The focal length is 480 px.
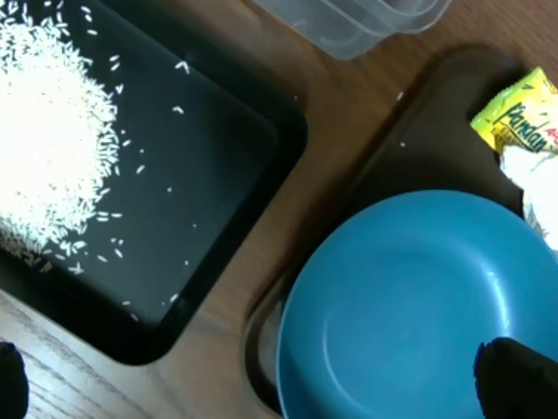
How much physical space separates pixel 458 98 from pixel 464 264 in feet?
0.39

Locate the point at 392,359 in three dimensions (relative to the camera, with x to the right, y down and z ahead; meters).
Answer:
(0.079, 0.104, 0.343)

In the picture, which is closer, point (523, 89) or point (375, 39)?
point (375, 39)

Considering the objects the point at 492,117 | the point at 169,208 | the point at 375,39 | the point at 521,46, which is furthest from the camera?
the point at 521,46

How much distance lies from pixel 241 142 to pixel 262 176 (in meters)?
0.03

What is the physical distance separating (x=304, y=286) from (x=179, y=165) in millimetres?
113

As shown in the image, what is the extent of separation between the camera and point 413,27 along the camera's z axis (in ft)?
0.83

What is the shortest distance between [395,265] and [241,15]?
0.669ft

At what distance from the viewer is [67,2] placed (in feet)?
0.99

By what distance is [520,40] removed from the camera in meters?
0.37

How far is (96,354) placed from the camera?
30.6 cm

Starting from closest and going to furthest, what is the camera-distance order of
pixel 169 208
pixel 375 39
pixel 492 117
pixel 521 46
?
pixel 375 39
pixel 169 208
pixel 492 117
pixel 521 46

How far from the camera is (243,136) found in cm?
32.6

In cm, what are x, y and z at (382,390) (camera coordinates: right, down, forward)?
(7.1, 12.5, 34.2)

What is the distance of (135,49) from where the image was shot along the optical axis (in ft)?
1.02

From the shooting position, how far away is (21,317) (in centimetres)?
29.6

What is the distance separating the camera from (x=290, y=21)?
0.33 m

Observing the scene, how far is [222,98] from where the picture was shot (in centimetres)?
32.3

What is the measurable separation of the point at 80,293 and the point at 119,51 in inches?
6.33

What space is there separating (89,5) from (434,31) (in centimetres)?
24.5

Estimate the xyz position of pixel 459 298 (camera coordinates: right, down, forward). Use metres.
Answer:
(0.128, 0.063, 0.354)

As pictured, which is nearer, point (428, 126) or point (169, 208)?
point (169, 208)

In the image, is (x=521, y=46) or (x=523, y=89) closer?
(x=523, y=89)
